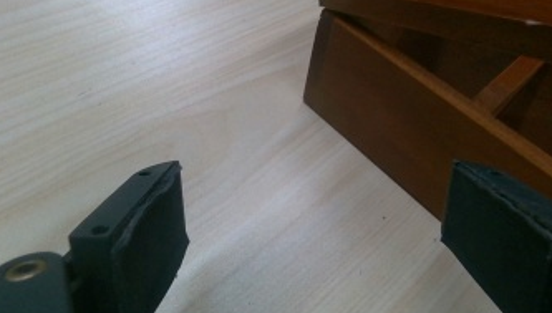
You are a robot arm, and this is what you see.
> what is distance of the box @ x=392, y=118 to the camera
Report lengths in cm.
14.1 cm
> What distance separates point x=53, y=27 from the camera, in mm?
194 mm
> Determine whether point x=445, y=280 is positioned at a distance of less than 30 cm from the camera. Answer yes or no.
yes
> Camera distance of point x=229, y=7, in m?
0.215 m
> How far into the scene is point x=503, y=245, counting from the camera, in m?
0.073 m
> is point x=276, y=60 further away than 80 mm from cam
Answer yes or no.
yes
